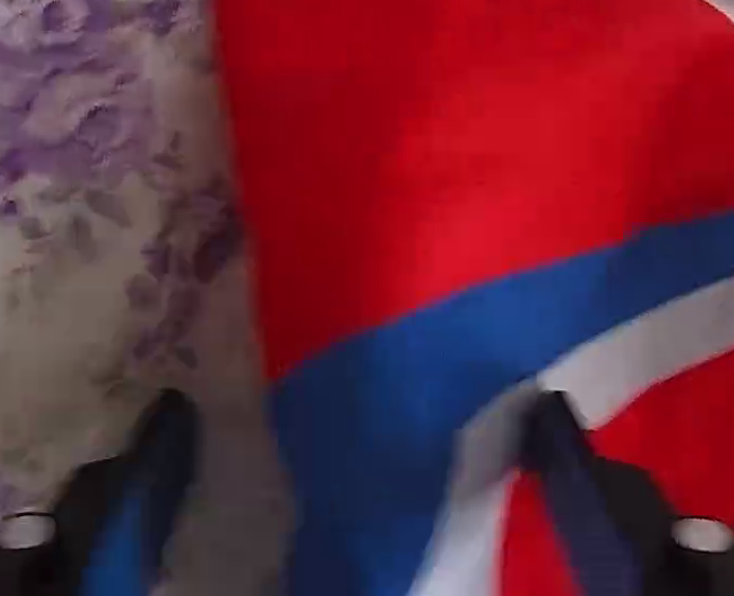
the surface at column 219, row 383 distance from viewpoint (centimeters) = 12
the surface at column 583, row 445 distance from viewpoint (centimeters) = 10
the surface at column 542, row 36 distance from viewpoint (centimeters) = 11
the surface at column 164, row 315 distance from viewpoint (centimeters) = 11
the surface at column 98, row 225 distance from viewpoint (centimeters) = 11
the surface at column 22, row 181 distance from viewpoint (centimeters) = 10
